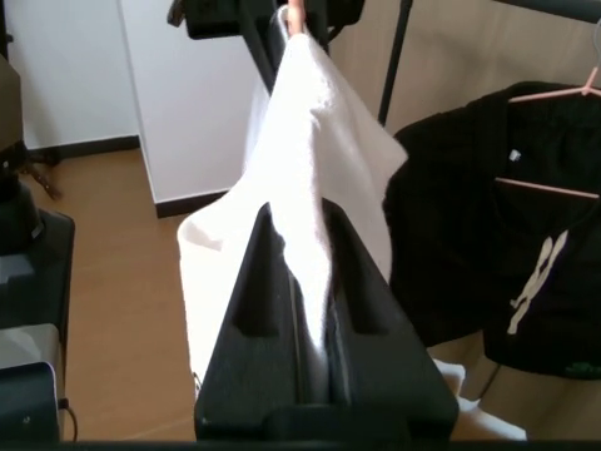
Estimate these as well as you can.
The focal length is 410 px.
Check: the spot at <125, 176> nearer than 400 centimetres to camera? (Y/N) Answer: Y
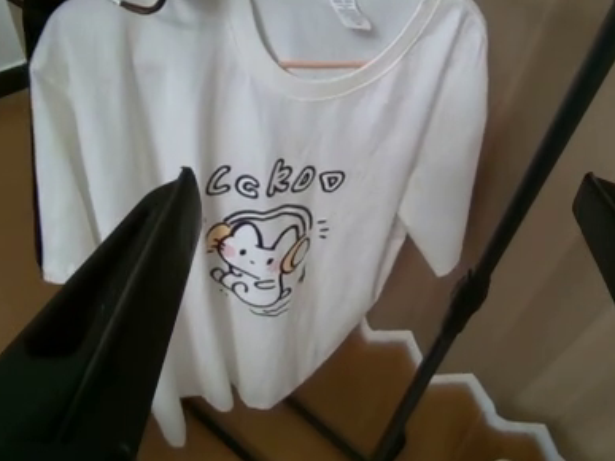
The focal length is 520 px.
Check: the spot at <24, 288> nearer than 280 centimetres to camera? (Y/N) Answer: Y
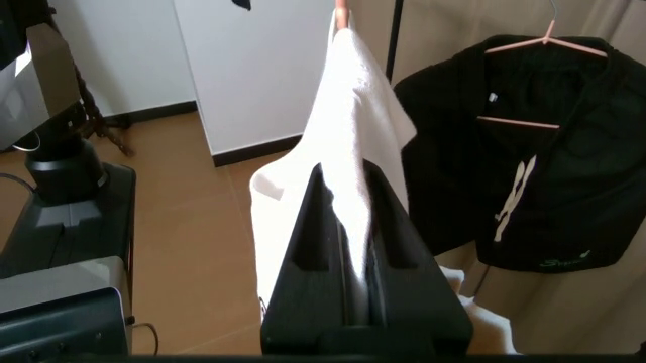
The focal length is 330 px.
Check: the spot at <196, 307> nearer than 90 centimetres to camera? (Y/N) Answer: N
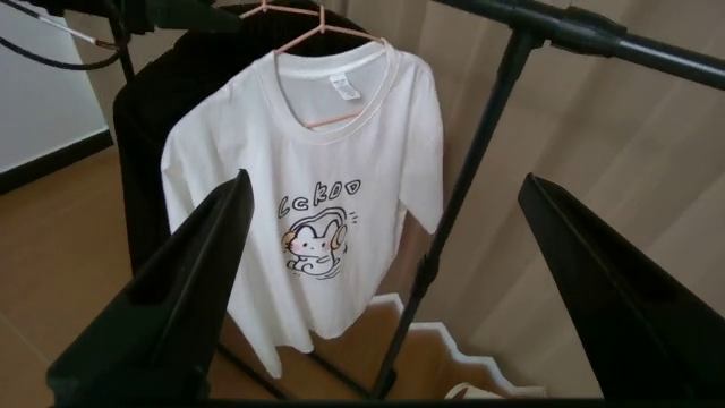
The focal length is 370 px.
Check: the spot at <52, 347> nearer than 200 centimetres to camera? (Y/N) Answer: Y
